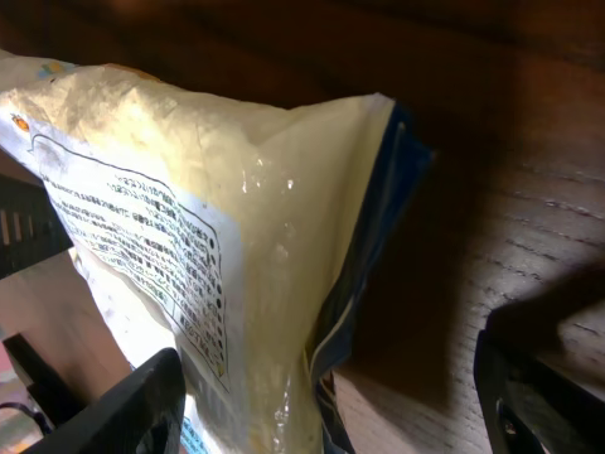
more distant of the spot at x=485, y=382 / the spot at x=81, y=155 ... the spot at x=81, y=155
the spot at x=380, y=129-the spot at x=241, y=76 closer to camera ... the spot at x=380, y=129
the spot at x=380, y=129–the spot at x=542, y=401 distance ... 2 in
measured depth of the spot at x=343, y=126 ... 3 in
